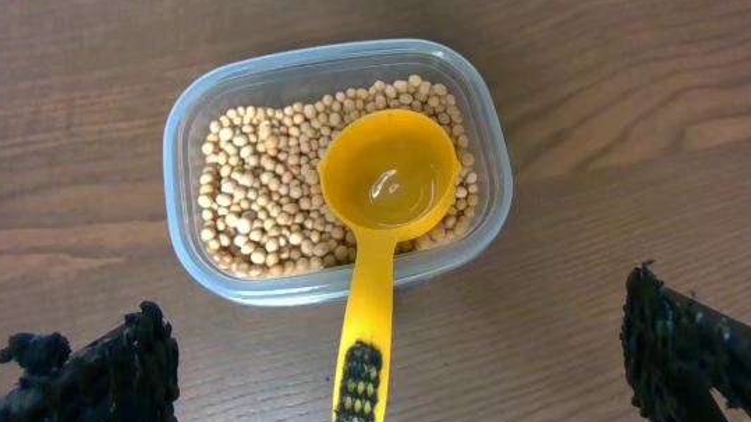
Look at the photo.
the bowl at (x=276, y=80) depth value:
23.2 centimetres.
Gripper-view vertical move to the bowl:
Up.
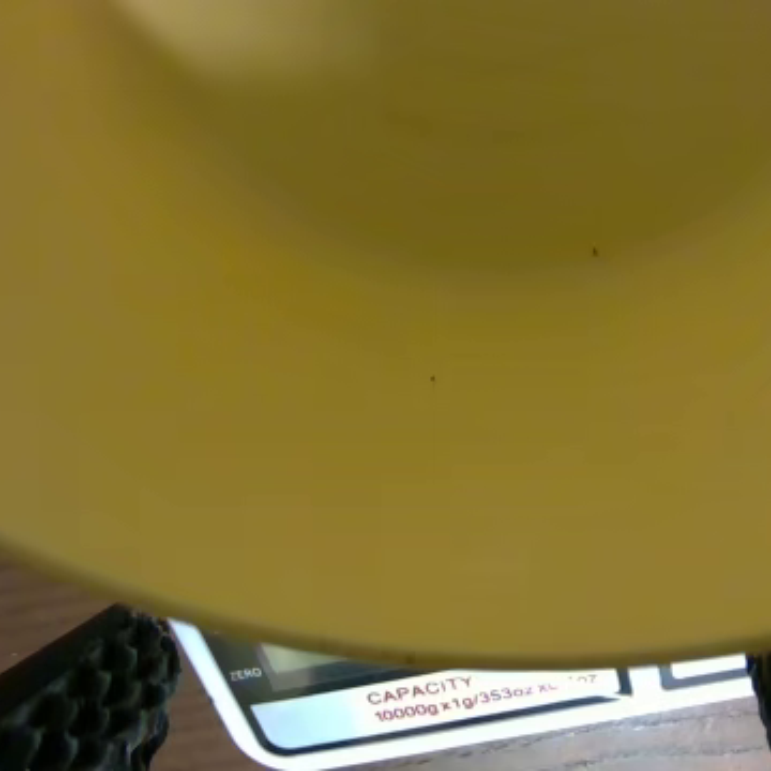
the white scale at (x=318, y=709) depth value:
12.2 centimetres.
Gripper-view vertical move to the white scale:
Down.
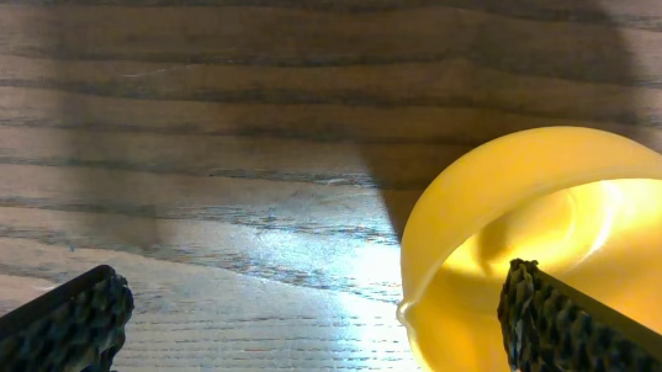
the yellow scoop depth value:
9.9 centimetres.
